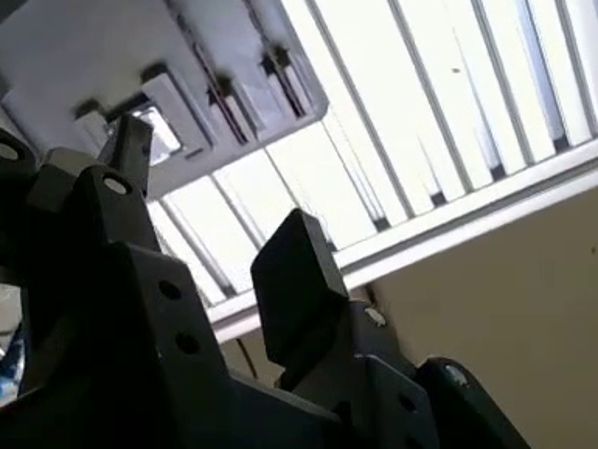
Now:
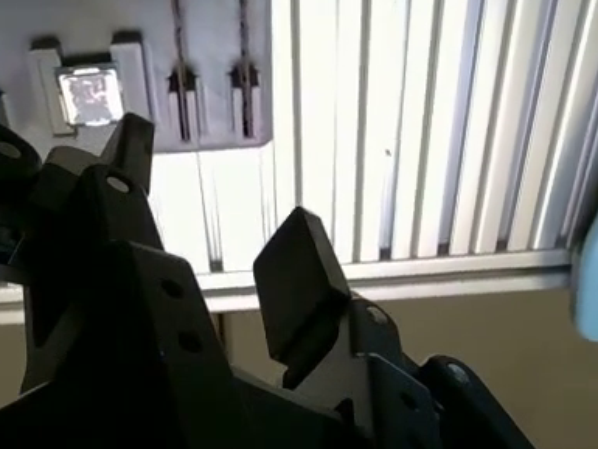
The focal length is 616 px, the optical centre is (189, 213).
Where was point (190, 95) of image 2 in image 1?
[230, 100]
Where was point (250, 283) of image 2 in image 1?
[370, 251]
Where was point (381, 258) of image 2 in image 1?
[495, 178]
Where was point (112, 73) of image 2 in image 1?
[153, 110]
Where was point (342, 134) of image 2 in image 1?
[399, 73]
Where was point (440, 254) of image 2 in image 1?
[559, 150]
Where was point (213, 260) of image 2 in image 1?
hidden
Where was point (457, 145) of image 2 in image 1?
[528, 33]
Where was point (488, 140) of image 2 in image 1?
[561, 14]
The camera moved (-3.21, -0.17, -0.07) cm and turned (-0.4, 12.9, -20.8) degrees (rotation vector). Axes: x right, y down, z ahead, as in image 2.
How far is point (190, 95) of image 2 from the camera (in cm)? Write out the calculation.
In image 1: (230, 100)
Lens distortion: small
Corrected for the turn = (230, 100) rotated by (0.4, -12.9, 20.8) degrees = (132, 92)
Shift in x = 132 − 190 = -58 px
Pixels from centre = 132 − 189 = -57 px
Depth = (focal length × move right − pixels from centre × move ahead) / shift = (616 × (-3.21) − (-57) × (-0.07)) / (-58) = (-1977.36 − 3.99) / (-58) = -1981.35 / (-58) = 34.2 cm
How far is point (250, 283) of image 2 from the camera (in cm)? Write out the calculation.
In image 1: (370, 251)
Lens distortion: small
Corrected for the turn = (370, 251) rotated by (0.4, -12.9, 20.8) degrees = (206, 281)
Shift in x = 206 − 250 = -44 px
Pixels from centre = 206 − 189 = 17 px
Depth = (focal length × move right − pixels from centre × move ahead) / shift = (616 × (-3.21) − 17 × (-0.07)) / (-44) = (-1977.36 − (-1.19)) / (-44) = -1976.17 / (-44) = 44.9 cm
